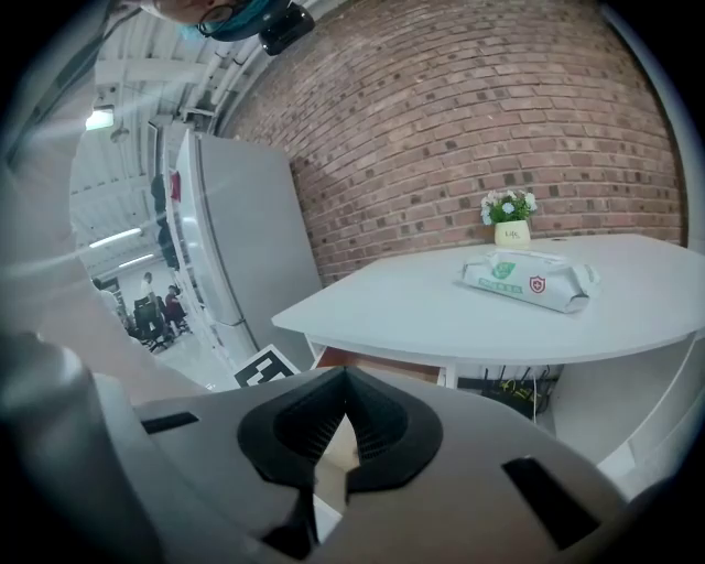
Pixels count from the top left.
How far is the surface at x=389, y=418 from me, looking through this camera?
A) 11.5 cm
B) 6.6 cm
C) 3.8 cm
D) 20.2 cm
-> B
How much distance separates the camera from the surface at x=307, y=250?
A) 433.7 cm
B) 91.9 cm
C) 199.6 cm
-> B
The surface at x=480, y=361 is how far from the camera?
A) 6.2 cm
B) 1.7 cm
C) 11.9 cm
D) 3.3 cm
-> C
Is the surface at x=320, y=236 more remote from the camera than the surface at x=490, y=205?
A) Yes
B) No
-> A
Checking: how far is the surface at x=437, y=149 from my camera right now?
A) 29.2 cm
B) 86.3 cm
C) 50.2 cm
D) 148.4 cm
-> C
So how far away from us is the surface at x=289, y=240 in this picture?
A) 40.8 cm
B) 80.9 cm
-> B
